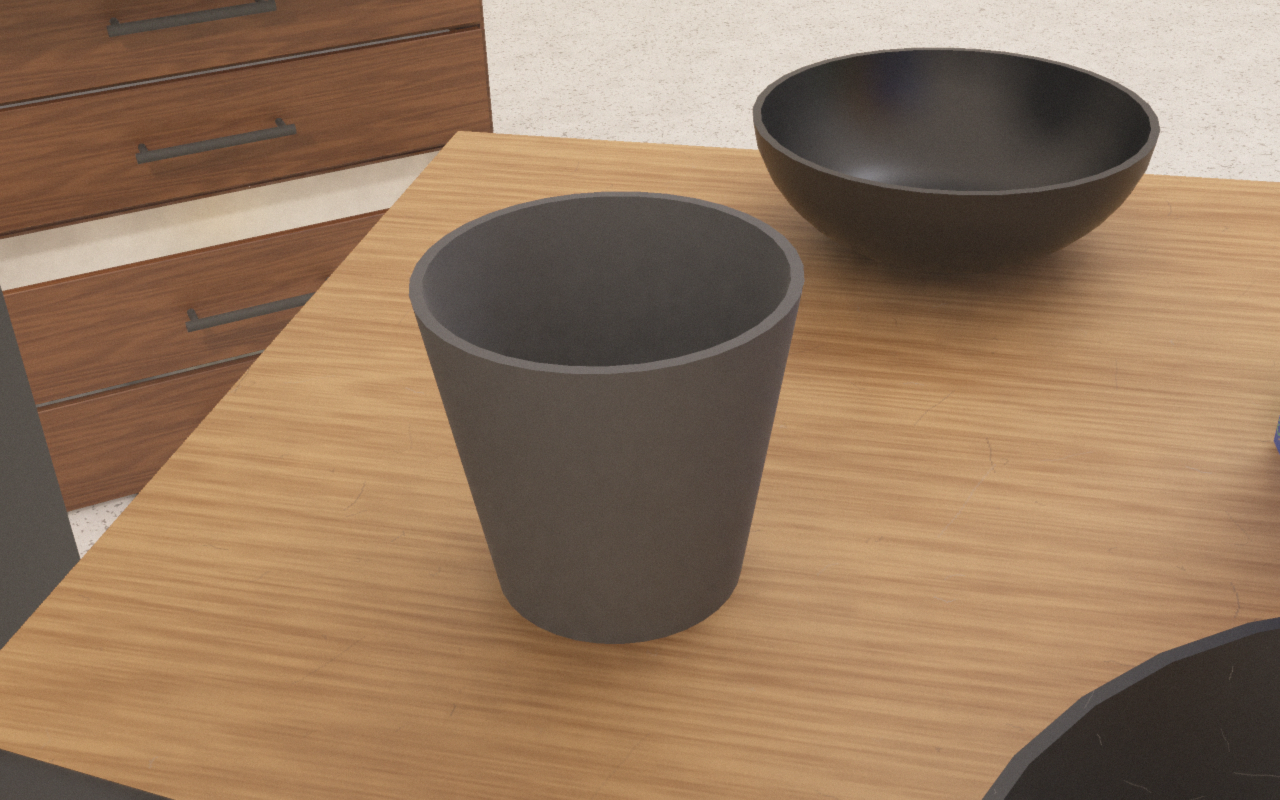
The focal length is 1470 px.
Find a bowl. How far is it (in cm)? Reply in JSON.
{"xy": [954, 147], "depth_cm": 56.6}
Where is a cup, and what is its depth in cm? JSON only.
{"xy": [620, 449], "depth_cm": 30.9}
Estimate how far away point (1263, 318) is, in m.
0.475
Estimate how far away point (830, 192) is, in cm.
47.2
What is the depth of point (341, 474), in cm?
41.4
